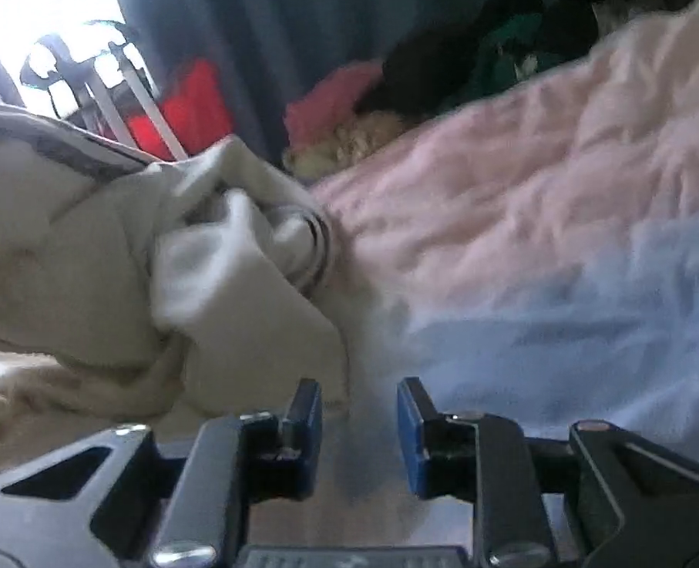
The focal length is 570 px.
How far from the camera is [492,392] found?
245 mm

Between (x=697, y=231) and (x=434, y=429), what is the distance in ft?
0.803

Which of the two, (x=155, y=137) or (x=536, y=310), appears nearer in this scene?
(x=536, y=310)

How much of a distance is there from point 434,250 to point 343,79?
114.6 cm

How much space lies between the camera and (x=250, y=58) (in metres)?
1.519

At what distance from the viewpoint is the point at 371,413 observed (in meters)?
0.271

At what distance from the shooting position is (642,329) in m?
0.231

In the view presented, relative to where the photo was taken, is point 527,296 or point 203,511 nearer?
point 203,511

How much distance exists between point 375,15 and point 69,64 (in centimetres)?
85.8

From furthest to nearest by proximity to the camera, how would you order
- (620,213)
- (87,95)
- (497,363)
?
1. (87,95)
2. (620,213)
3. (497,363)

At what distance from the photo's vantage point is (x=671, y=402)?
18.6cm

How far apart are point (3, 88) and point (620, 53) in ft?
6.553

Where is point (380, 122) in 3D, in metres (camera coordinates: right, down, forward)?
(0.069, -0.363, 1.253)

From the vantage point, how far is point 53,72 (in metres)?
0.965

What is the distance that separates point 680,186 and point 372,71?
1.208 m

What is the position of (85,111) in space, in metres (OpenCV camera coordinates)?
(-0.568, -0.368, 1.102)

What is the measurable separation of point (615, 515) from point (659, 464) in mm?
17

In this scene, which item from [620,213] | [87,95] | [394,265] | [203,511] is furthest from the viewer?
[87,95]

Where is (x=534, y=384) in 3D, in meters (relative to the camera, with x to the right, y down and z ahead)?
(0.080, 0.044, 0.237)

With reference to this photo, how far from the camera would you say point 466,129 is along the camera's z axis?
488 millimetres

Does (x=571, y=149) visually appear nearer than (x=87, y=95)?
Yes

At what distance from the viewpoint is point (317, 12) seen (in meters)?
1.472

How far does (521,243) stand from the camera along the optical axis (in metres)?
0.344
